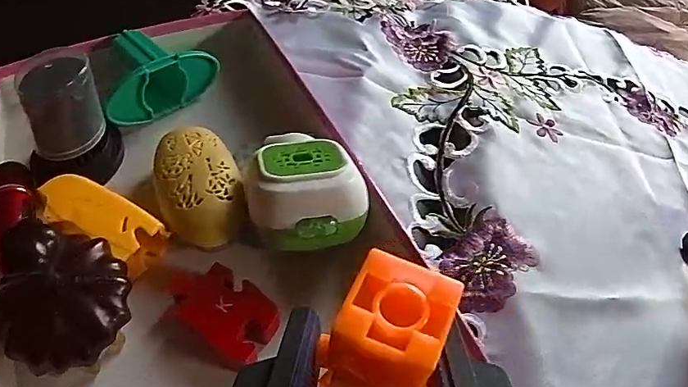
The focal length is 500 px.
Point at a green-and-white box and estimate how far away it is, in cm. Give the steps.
Position in the image: (305, 193)
Endpoints: (246, 200), (365, 183)
Apparent size = √((365 − 246)² + (200 − 183)²) = 120 px
True size ≈ 5.1 cm
Distance from the camera = focal length × true size / apparent size = 500 × 5.1 / 120 = 21.2 cm
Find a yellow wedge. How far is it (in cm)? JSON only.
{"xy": [100, 222], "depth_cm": 20.1}
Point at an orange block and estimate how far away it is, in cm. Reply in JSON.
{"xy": [395, 337], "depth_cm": 9.3}
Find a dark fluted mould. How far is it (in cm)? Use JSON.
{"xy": [59, 308], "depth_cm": 15.8}
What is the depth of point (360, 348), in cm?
9.2
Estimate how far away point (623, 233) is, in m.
0.30
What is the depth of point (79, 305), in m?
0.16
